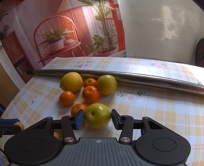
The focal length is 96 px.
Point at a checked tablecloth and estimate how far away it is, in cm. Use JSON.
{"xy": [159, 115], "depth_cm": 15.5}
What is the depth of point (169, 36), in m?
0.789
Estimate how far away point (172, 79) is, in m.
0.171
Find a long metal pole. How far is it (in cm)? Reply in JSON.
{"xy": [127, 77], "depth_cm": 22.0}
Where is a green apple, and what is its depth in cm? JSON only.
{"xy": [97, 115], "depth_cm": 13.0}
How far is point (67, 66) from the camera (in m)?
0.402
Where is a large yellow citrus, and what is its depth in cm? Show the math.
Position in the image: (71, 82)
Edge pixels: (60, 80), (83, 84)
Apparent size = sqrt((83 - 60)**2 + (84 - 80)**2) = 23 px
Physical size ~ 6.0 cm
Distance from the camera = focal length * physical size / apparent size = 96 * 6.0 / 23 = 25.0 cm
